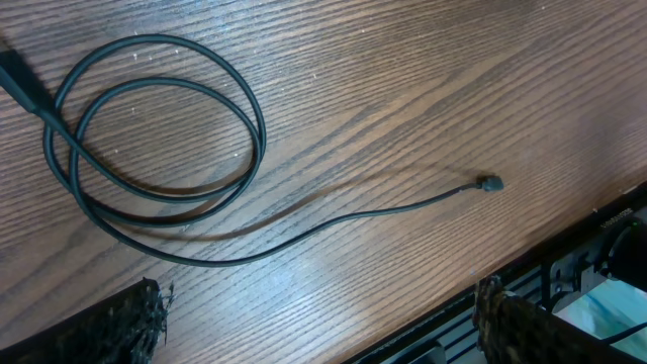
how much further does the gripper need to advance to be level with the small plug located at (x=490, y=182)
Measure in centimetres. Answer in JSON.
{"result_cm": 18.0}
By how much, and which way, is the small plug located at (x=490, y=182) off to the side of the gripper? Measure in centimetres. Answer in JSON. Count right as positive.
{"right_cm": 14.2}
